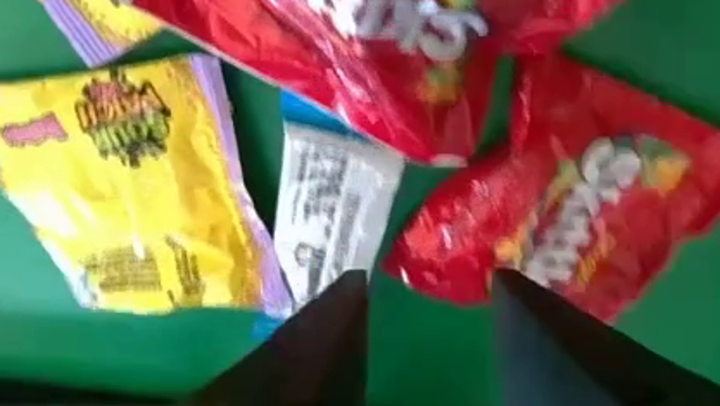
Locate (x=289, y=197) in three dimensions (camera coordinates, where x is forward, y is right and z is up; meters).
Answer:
(0.154, -0.019, 0.001)

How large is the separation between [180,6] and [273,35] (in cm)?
2.3

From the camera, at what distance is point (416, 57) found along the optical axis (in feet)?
0.356

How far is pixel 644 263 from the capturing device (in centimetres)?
15.1

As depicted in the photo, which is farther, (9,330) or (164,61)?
(9,330)

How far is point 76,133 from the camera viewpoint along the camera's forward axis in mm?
151

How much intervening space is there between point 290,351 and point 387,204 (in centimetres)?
8.1

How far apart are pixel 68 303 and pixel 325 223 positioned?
11.6cm

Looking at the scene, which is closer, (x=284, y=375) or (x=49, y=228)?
(x=284, y=375)

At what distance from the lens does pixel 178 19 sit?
126 mm

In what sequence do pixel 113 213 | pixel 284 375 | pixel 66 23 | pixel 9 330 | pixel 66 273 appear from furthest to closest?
pixel 9 330, pixel 66 273, pixel 113 213, pixel 66 23, pixel 284 375

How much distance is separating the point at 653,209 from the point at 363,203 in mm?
75

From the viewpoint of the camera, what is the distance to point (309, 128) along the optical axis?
0.459ft

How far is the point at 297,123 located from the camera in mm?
141

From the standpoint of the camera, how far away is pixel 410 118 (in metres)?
0.117

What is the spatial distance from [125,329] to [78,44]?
11.6 centimetres

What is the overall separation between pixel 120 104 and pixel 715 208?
0.507 ft

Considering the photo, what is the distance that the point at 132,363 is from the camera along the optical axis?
0.228 m

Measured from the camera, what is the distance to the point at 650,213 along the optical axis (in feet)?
0.460

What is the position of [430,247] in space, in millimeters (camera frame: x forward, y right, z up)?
(161, 21, -13)

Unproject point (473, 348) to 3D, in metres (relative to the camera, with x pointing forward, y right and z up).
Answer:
(0.190, 0.039, -0.050)

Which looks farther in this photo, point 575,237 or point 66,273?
point 66,273

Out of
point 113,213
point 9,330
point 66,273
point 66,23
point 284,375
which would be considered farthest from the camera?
point 9,330
